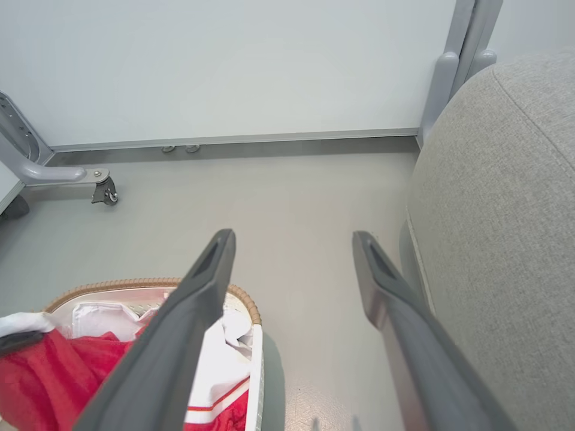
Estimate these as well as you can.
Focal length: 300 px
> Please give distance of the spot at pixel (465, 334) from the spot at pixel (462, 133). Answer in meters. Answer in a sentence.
A straight line from the spot at pixel (465, 334) to the spot at pixel (462, 133) would be 0.198 m long.
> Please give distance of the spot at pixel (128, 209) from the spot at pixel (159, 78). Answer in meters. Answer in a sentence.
A straight line from the spot at pixel (128, 209) to the spot at pixel (159, 78) would be 0.304 m long.
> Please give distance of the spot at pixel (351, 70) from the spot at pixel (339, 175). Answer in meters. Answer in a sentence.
A straight line from the spot at pixel (351, 70) to the spot at pixel (339, 175) would be 0.222 m long.
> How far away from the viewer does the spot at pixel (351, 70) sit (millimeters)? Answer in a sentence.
The distance between the lens and the spot at pixel (351, 70) is 570 mm.
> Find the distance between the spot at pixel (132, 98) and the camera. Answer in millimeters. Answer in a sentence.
From the viewpoint of this photo, the spot at pixel (132, 98) is 637 mm away.
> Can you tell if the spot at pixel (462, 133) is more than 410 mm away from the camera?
No
